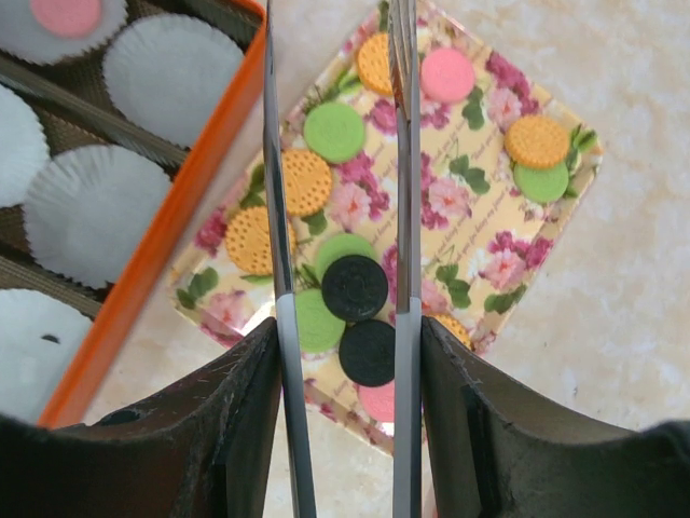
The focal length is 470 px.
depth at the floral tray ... 0.359 m
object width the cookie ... 0.045 m
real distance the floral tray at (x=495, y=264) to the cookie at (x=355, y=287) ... 0.116 m
